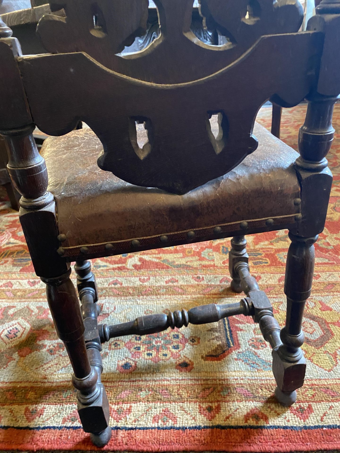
Longest side of the row of brass studs seen at (166, 238) — how long? -> 0.382 meters
Sanity check: how long is the decorative tack trim braid seen at (179, 236) really? -> 0.378 meters
